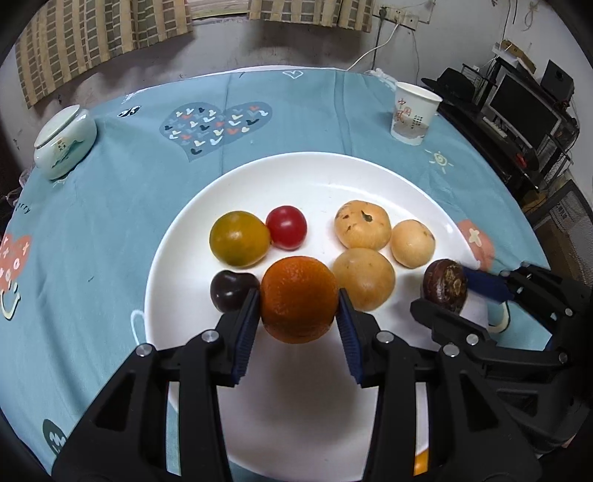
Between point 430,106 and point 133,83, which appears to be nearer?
point 430,106

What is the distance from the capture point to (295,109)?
0.303 meters

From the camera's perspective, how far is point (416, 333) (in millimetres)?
146

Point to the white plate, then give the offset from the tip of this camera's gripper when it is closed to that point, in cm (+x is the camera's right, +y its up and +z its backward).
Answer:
(314,174), offset (1.7, 9.0, -6.9)

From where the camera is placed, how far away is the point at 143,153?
231 millimetres

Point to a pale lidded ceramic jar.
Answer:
(63, 141)

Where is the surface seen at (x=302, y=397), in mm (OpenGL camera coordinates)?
(4, -104, -119)

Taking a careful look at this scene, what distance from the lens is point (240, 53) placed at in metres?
0.668

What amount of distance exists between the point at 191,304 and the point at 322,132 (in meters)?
0.248

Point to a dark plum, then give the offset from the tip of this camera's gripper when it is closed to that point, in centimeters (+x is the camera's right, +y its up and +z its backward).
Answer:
(229, 291), offset (-4.0, 0.1, 0.0)

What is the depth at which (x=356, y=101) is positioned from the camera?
13.64 inches

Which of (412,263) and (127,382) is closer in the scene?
(127,382)

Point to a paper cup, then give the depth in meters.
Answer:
[413,113], 0.246 meters

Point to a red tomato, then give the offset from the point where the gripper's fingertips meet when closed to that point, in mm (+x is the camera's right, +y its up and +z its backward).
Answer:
(286, 226), offset (-7, 41, -29)

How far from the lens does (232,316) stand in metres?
0.093

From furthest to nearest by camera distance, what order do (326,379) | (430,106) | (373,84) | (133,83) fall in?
(133,83), (373,84), (430,106), (326,379)

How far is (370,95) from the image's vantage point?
1.198 feet

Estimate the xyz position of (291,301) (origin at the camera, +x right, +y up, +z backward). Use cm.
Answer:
(-0.2, -3.0, -10.1)

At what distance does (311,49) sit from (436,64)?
0.695 m

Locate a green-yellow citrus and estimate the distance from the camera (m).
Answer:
(239, 243), 0.141 m

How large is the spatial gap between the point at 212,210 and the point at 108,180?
0.181 metres

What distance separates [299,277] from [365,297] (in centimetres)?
5.6

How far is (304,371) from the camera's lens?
0.425ft
